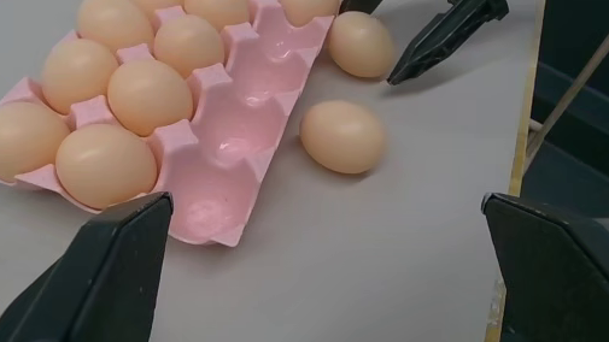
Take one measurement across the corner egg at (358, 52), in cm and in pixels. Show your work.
Physical size ≈ 3.9 cm
Edge pixels: (348, 73), (376, 18)
Size in the image = sqrt((376 - 348)^2 + (73 - 18)^2) = 62 px
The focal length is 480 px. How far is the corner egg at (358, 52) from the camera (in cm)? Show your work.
Distance = focal length * physical size / size in the image = 480 * 3.9 / 62 = 30.2 cm
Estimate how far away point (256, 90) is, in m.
0.277
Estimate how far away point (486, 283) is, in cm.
22.9
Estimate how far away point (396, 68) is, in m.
0.300
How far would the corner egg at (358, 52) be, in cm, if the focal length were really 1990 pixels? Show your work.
Distance = focal length * physical size / size in the image = 1990 * 3.9 / 62 = 125.2 cm
